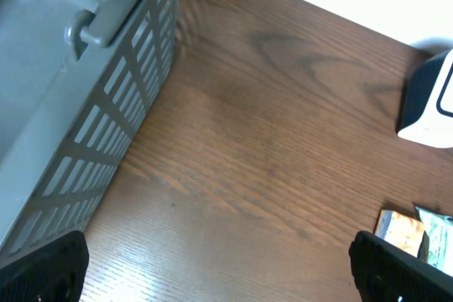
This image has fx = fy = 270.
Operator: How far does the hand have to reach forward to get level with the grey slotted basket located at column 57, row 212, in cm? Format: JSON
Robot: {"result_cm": 8.7}
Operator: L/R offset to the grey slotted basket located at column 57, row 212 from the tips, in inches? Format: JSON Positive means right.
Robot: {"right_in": -4.6}
